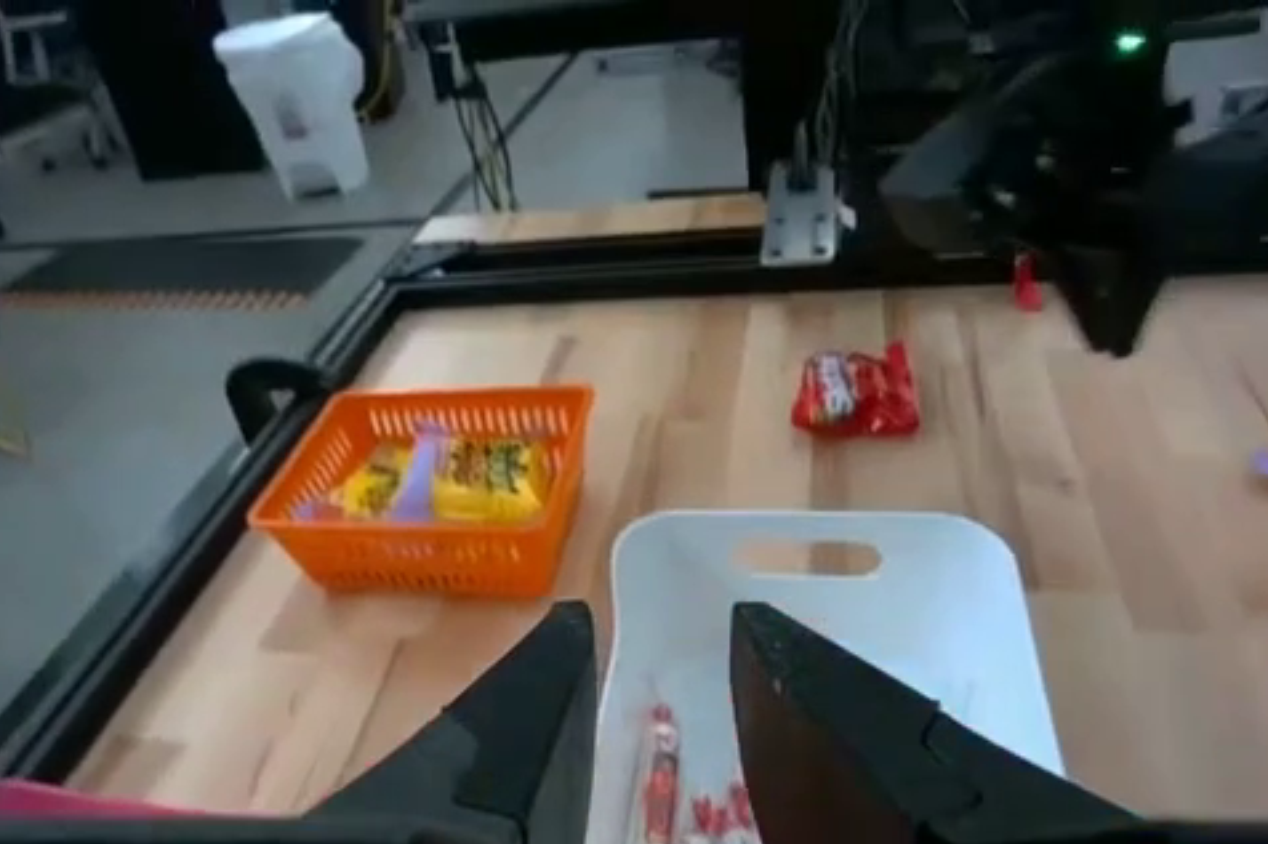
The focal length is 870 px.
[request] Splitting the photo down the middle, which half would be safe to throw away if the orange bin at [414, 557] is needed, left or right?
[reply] right
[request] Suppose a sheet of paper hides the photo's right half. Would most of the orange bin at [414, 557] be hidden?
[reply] no
